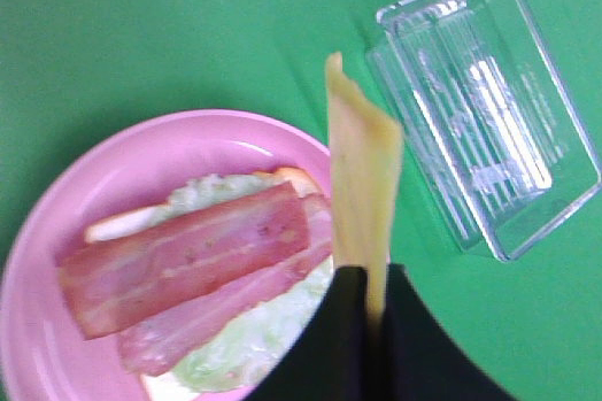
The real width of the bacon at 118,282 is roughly 44 millimeters.
